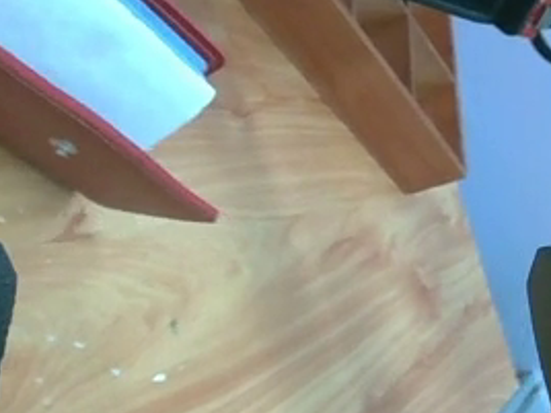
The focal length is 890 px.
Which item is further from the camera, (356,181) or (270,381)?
(356,181)

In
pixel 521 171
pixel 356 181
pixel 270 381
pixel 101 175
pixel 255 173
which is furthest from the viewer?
pixel 521 171

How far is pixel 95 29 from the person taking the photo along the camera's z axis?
0.273 meters

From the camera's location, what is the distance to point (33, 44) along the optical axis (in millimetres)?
273

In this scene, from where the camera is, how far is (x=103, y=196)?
1.084ft

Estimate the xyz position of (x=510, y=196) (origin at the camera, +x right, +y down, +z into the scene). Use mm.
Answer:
(219, -10, 828)

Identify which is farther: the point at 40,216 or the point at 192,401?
the point at 192,401

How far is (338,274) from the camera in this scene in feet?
1.744

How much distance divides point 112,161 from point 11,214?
0.050 meters

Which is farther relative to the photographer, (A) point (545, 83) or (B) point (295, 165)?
(A) point (545, 83)

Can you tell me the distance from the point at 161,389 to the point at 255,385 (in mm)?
71

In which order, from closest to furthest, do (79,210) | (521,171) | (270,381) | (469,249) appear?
(79,210), (270,381), (469,249), (521,171)

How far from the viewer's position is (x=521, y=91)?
31.97 inches

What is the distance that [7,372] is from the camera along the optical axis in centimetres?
29.5

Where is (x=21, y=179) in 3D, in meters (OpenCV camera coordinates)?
(-0.092, -0.010, 0.322)

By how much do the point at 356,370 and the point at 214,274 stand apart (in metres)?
0.140

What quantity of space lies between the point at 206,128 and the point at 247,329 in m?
0.102

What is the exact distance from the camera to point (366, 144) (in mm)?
617

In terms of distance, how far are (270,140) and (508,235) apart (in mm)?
404

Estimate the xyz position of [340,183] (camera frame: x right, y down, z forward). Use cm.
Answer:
(4.1, -1.5, 56.8)

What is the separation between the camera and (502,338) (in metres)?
0.780

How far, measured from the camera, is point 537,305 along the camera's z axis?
0.481ft
